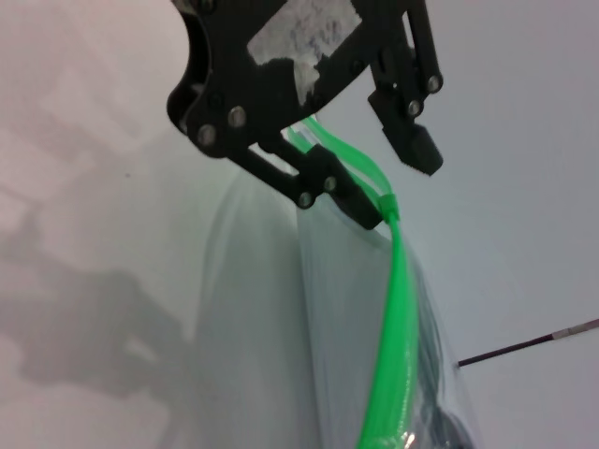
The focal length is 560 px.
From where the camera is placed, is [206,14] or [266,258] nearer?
[206,14]

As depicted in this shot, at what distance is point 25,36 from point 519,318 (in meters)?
0.35

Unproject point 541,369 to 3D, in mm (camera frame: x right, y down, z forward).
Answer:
(156, 96, 379)

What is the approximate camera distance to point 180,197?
34.2cm

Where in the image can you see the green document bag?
(350,323)

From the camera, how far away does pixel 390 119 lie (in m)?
0.21

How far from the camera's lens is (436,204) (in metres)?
0.44

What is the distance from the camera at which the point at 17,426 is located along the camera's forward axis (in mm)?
229

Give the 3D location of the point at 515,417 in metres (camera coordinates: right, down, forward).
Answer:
(0.141, 0.130, 0.387)

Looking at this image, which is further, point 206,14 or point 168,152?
point 168,152

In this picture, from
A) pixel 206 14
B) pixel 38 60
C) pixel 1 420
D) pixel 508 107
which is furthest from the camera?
pixel 508 107

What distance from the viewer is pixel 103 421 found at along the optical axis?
0.26 metres

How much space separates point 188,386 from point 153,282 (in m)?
0.06

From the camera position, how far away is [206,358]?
311 millimetres

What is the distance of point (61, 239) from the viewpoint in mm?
275

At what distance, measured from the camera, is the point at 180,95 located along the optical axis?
0.16 meters

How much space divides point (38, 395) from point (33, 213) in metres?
0.08

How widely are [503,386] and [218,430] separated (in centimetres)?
20.5

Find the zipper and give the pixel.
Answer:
[398, 310]
